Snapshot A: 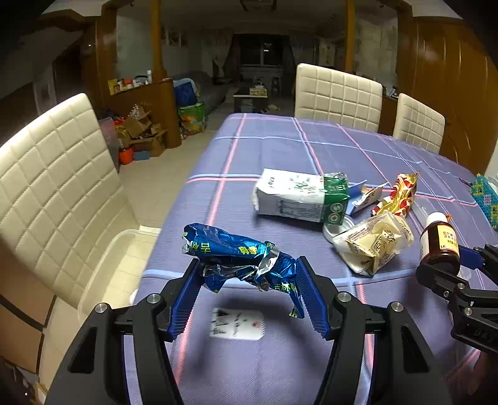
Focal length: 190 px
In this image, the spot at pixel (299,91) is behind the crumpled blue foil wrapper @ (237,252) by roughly 19.8 inches.
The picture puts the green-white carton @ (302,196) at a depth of 7.5 inches.
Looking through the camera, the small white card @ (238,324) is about 5.4 inches away.
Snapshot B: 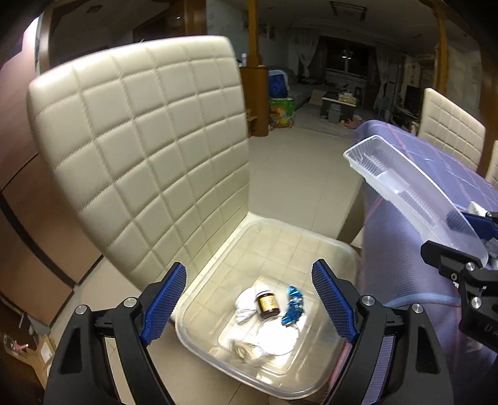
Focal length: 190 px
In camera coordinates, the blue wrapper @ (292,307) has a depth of 13.7 inches.
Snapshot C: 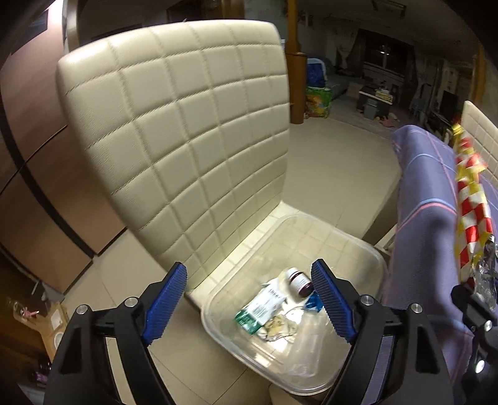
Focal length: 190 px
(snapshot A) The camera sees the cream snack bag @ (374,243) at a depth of 5.9 inches.
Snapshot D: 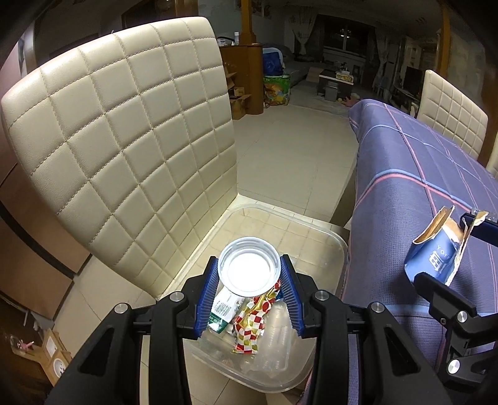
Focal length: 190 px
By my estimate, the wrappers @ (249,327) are 12.1 inches from the camera.
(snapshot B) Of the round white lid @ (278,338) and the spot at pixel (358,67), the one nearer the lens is the round white lid @ (278,338).
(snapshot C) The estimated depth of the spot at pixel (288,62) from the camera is 60.5 inches.
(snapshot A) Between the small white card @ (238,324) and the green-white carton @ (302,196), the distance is 5.3 inches.
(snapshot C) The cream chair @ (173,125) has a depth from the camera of 8.3 inches.
